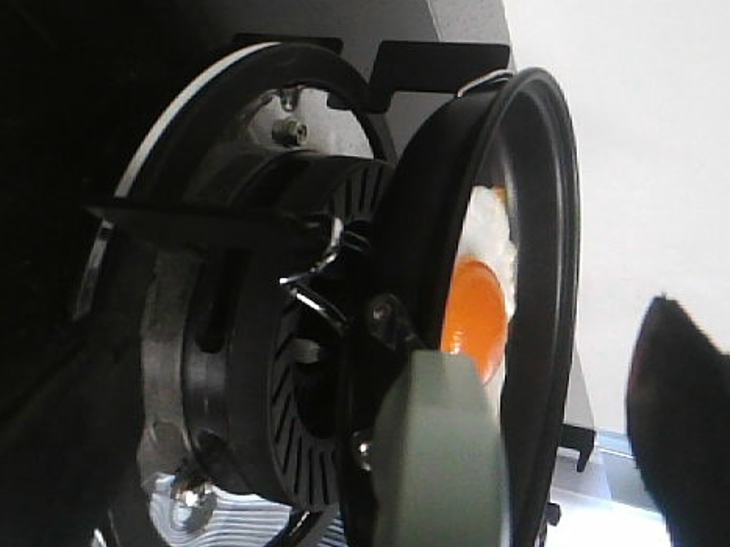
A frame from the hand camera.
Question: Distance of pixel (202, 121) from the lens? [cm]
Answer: The depth is 19.5 cm.

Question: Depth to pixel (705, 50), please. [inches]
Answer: Looks like 16.8 in.

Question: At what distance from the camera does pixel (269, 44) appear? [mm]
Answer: Pixel (269, 44) sits about 221 mm away.

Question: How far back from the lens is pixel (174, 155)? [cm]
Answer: Estimated at 18.6 cm.

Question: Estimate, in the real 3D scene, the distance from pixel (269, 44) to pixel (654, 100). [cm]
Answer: About 33.4 cm, straight-line.

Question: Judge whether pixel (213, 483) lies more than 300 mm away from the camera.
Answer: No

